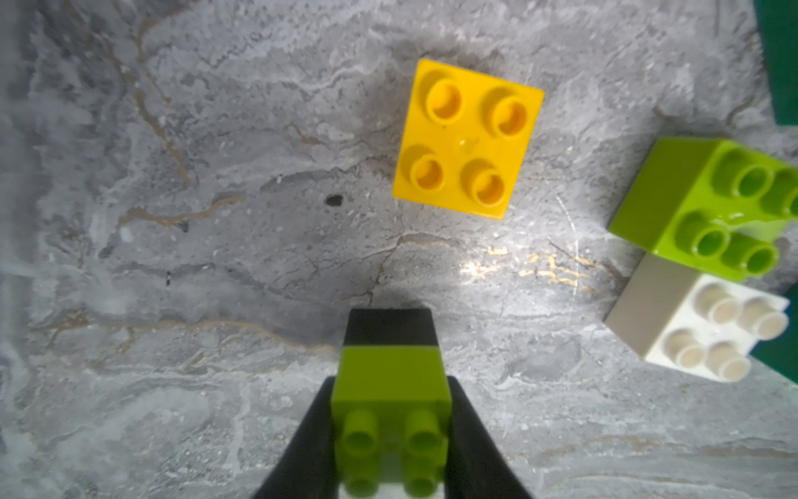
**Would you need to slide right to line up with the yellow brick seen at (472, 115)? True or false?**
True.

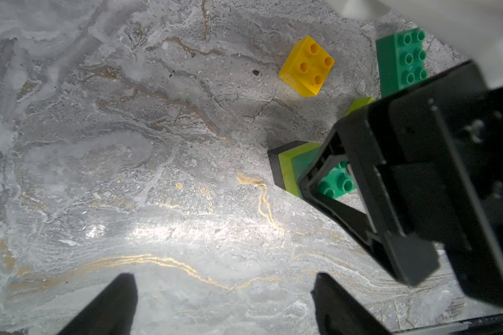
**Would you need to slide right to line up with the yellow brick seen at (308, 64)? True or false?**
True.

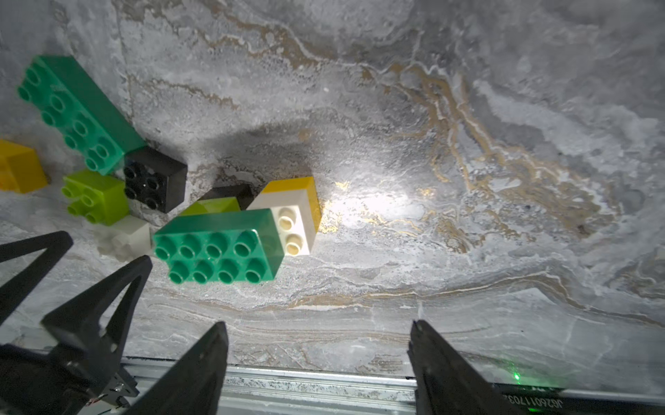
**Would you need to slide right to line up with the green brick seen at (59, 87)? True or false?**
False.

